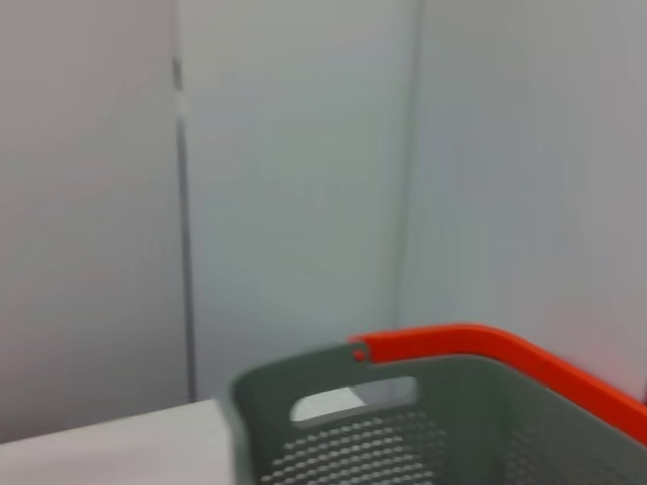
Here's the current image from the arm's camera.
> Let me know whether the spot at pixel (169, 260) is farther from the camera than 200 centimetres.
No
> Let me know whether the spot at pixel (166, 178) is farther from the camera than 100 centimetres.
No
> Let me know whether the spot at pixel (173, 387) is farther from the camera than 100 centimetres.
No
